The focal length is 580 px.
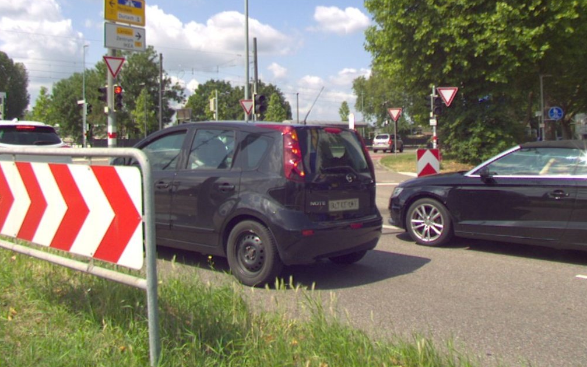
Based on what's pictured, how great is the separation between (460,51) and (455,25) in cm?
117

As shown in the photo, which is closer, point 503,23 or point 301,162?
point 301,162

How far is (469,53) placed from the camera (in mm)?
25928

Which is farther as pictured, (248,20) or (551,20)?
(248,20)

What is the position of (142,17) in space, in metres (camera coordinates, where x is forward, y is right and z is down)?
(19.79, -5.32, -5.65)

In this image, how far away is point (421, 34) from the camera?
25550 millimetres

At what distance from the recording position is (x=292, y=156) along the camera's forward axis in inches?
203

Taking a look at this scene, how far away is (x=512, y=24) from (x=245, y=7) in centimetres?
1202

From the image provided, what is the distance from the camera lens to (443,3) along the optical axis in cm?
2513

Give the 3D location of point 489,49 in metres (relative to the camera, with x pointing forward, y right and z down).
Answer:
(26.41, 8.96, -5.96)

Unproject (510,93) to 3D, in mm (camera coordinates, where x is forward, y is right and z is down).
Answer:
(33099, 12272, -4978)

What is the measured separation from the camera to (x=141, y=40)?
64.9 ft

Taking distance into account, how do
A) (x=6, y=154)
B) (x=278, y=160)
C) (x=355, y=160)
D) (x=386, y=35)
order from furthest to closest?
(x=386, y=35) > (x=6, y=154) > (x=355, y=160) > (x=278, y=160)

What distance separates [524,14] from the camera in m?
24.2

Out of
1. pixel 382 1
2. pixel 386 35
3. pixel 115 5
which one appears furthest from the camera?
pixel 386 35

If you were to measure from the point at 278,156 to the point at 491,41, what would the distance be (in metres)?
22.2

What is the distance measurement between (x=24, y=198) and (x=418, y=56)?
802 inches

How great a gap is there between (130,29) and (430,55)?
52.5 feet

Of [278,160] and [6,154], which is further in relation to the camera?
[6,154]

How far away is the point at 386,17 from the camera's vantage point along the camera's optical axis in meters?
27.4

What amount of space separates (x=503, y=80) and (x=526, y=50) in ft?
7.22

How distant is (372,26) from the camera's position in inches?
1215

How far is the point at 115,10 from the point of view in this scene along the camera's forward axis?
18957 mm
